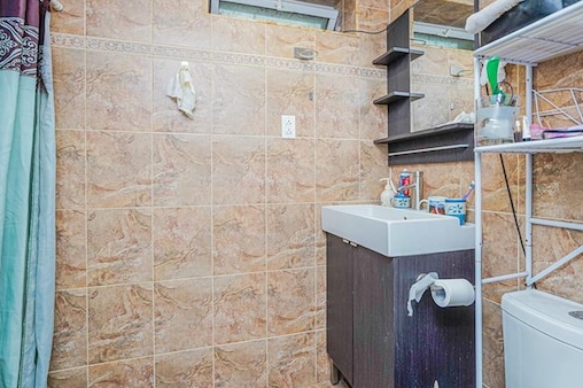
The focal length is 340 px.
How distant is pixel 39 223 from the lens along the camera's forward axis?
1414mm

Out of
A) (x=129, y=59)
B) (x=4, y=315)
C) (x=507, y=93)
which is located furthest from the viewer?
(x=129, y=59)

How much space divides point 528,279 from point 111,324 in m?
1.73

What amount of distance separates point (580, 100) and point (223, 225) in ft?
4.92

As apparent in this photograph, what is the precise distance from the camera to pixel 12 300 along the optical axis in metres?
1.31

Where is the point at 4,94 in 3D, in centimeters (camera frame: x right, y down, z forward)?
(-101, -35, 123)

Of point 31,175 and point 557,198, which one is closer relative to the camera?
point 557,198

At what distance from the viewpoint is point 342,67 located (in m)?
1.87

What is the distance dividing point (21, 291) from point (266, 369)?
3.74 feet

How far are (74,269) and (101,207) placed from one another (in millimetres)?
292

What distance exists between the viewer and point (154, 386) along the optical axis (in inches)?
65.5

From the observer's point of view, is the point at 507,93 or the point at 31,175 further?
the point at 31,175

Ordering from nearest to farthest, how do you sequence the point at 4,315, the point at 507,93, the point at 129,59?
the point at 507,93 → the point at 4,315 → the point at 129,59

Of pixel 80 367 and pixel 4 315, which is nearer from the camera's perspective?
pixel 4 315

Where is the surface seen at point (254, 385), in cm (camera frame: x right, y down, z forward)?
(-19, 97, 179)

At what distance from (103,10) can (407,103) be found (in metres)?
1.54

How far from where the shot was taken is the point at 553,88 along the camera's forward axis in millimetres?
1067

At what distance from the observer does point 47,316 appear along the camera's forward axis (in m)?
1.44

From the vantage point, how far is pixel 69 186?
5.06 feet

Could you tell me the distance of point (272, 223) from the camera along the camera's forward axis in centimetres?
179

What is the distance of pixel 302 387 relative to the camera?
185 centimetres

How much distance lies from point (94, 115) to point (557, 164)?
1.84m

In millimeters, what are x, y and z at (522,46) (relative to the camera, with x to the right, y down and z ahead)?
(714, -456, 993)
